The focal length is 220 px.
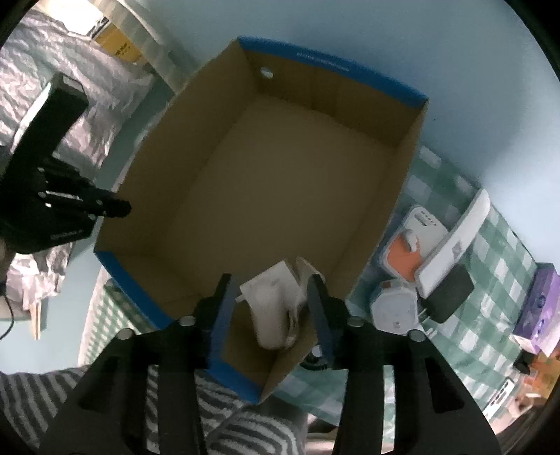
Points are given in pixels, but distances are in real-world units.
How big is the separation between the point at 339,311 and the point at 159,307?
0.563 feet

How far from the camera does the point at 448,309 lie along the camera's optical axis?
0.549 ft

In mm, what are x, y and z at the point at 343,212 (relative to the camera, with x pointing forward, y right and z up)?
(243, 84, 17)

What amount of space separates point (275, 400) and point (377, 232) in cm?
25.7

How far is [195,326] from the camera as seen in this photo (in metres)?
0.072

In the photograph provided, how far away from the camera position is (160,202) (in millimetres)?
246

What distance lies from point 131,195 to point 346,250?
0.247 meters

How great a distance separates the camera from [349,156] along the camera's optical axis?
251 millimetres

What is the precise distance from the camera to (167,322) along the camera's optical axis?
6.46 inches

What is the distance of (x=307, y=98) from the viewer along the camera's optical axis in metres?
0.250

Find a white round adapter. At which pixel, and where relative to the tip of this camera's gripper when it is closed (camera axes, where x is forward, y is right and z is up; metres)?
[394, 310], offset (0.058, 0.126, -0.049)

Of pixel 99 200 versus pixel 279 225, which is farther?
pixel 279 225

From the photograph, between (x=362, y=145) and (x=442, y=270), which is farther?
(x=362, y=145)

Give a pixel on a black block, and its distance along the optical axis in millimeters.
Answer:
[452, 291], 169 millimeters

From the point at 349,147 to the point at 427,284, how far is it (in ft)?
0.627

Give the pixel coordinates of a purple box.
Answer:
[541,305]

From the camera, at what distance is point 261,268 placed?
9.95 inches

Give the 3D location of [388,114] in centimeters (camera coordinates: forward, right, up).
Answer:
(18.8, 12.7, 12.4)

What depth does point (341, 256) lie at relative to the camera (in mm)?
237

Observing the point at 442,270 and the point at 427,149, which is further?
the point at 427,149
